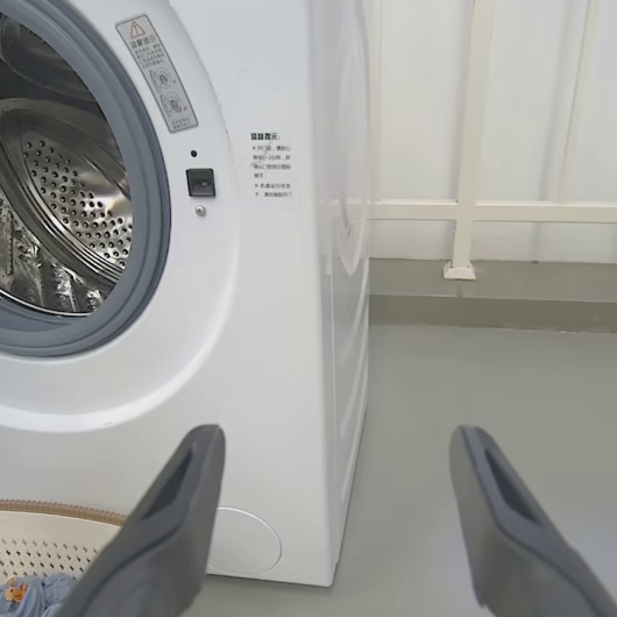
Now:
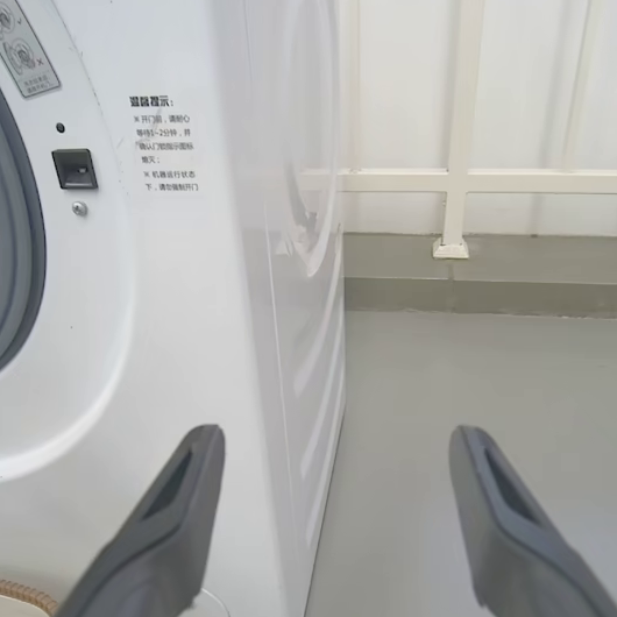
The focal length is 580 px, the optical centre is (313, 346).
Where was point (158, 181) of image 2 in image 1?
[264, 190]
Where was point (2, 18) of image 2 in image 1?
[162, 78]
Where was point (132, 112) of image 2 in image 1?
[251, 143]
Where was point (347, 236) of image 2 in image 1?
[370, 259]
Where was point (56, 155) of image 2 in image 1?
[188, 172]
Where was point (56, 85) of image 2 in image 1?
[195, 124]
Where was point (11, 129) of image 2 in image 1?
[157, 154]
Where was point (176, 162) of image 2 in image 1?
[278, 177]
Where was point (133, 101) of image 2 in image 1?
[252, 136]
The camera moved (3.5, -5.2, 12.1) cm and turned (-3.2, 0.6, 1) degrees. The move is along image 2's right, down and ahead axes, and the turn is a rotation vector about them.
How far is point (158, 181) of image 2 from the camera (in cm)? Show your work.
In image 1: (264, 190)
Lens distortion: small
Without the rotation = (264, 190) rotated by (3.2, -0.6, -1) degrees = (254, 155)
Disparity in x = 254 - 158 = 96 px
Pixels from centre = 254 - 313 = -59 px
Depth = (focal length × move right - pixels from centre × move ahead) / disparity = (580 × 3.5 - (-59) × 12.1) / 96 = (2030 - (-713.9)) / 96 = 2743.9 / 96 = 28.6 cm
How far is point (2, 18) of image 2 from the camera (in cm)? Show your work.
In image 1: (162, 78)
Lens distortion: too large to triangulate
Depth by eye ≈ 27.3 cm
